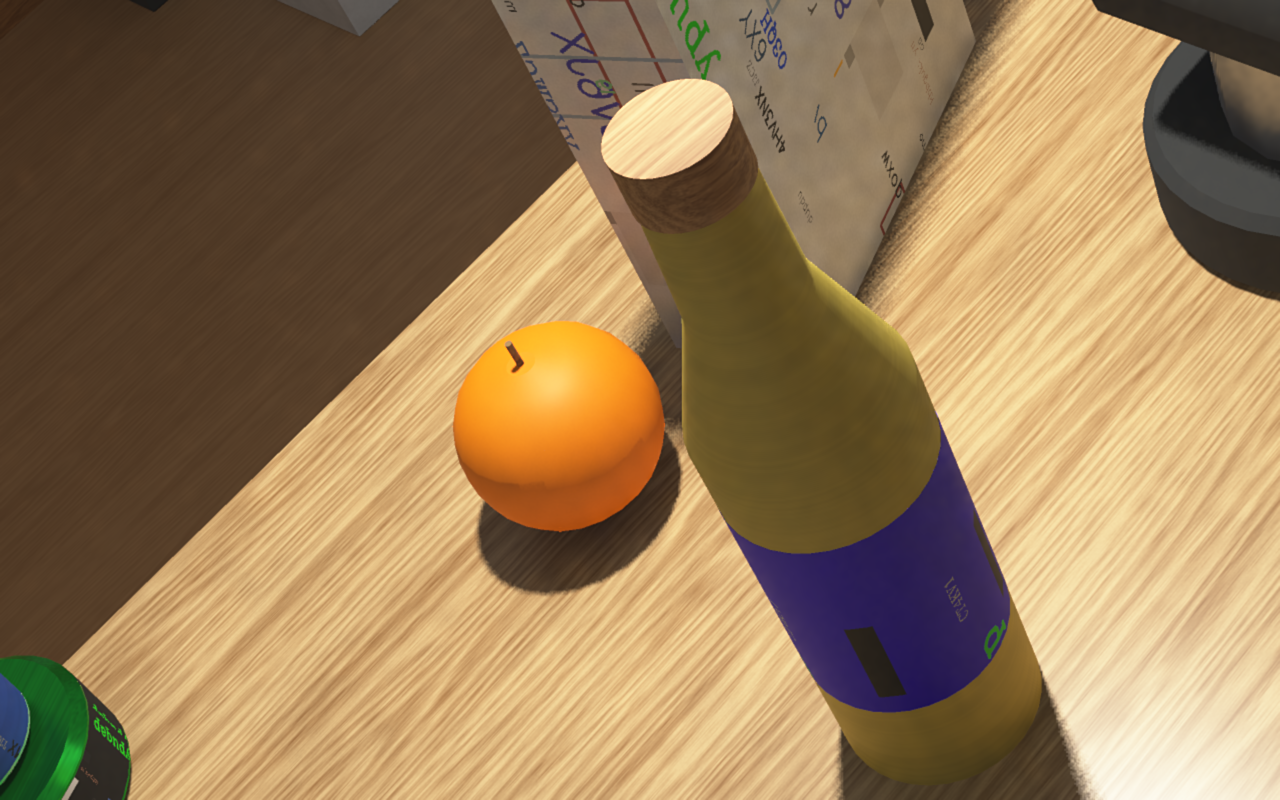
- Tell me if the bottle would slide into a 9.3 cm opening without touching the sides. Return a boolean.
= true
